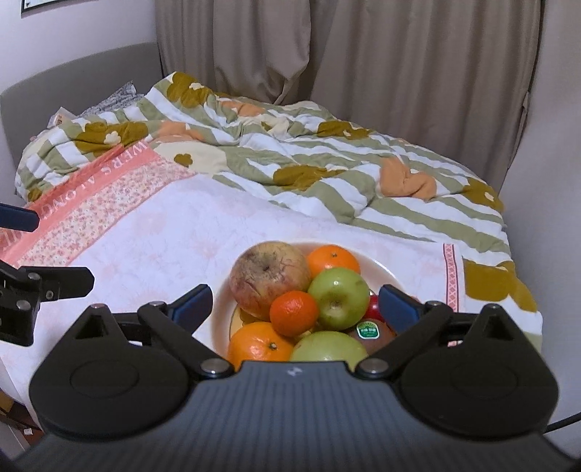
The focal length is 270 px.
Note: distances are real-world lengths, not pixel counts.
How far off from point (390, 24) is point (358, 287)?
1.325 m

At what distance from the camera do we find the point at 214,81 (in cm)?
143.3

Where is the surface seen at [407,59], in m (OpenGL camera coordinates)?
(0.549, 0.788, -1.053)

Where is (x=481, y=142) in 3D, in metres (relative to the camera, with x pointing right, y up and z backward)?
(0.979, 0.419, -1.119)

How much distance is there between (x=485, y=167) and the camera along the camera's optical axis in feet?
3.846

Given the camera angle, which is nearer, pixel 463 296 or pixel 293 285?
pixel 293 285

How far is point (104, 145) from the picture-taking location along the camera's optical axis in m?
0.877

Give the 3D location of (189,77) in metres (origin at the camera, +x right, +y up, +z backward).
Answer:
(-0.512, 0.718, -1.128)

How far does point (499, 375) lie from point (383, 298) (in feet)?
0.286

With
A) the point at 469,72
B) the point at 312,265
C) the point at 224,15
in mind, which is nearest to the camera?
the point at 312,265

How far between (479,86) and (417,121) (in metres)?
0.403

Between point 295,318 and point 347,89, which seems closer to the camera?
point 295,318

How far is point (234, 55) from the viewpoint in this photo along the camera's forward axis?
1.264 meters

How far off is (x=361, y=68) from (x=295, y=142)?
1.999 feet

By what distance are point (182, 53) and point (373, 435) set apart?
1.912m

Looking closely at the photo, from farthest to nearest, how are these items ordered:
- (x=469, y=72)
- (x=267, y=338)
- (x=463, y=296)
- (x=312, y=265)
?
1. (x=469, y=72)
2. (x=463, y=296)
3. (x=312, y=265)
4. (x=267, y=338)

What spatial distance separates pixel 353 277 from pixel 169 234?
9.85 inches

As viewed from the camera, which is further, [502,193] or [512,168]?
[502,193]

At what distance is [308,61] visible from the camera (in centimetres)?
114.9

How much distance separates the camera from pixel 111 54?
106.1 centimetres

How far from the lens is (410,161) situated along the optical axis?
102.5 cm

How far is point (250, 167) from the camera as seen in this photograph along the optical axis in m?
0.824

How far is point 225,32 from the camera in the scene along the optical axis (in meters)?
1.191
